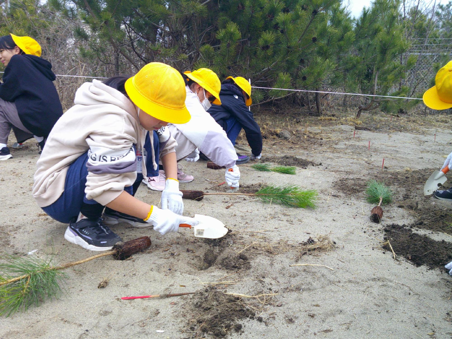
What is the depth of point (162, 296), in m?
1.646
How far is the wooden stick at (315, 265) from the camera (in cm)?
193.9
